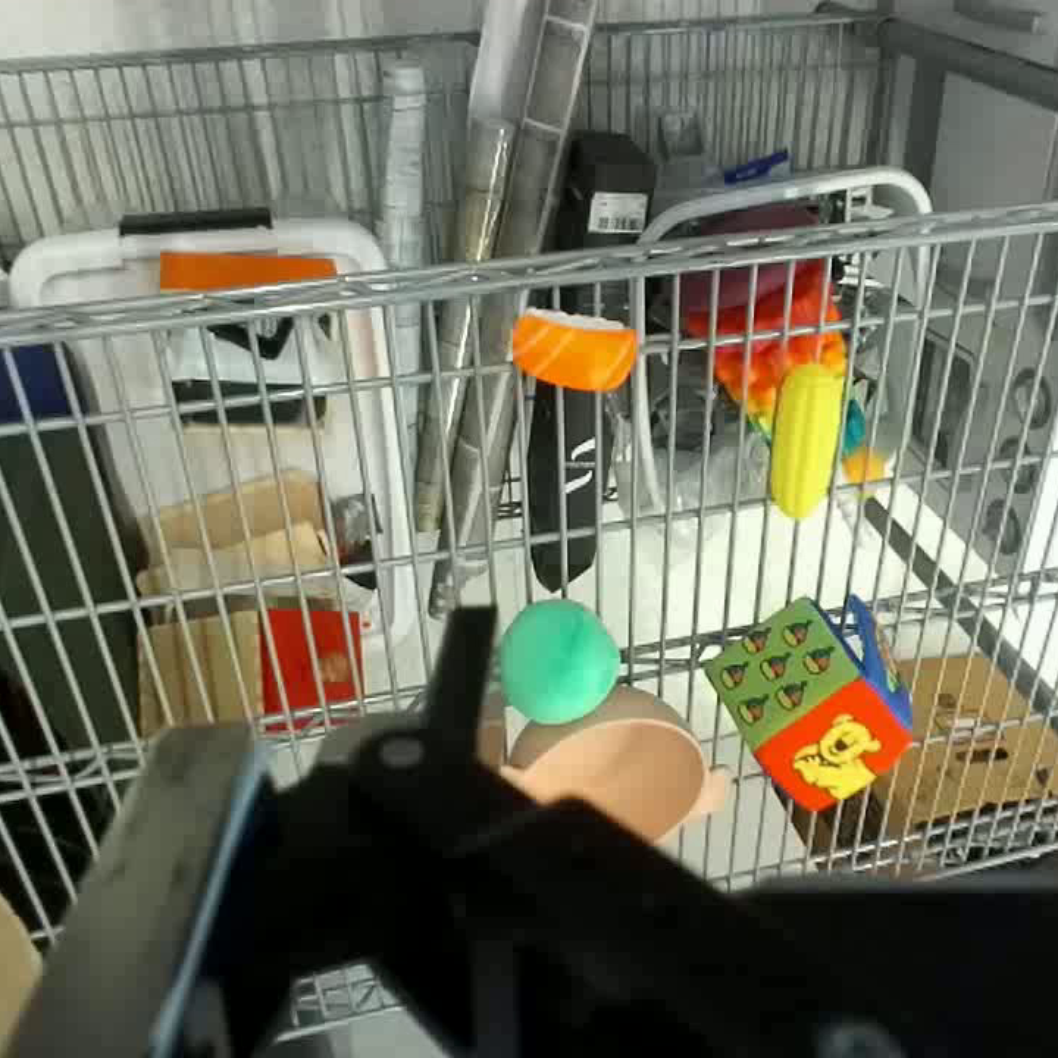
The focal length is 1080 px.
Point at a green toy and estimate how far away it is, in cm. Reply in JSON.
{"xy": [557, 656], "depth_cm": 59.5}
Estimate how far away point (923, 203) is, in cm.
104.2
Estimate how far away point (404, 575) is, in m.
1.008
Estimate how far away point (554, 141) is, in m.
1.004
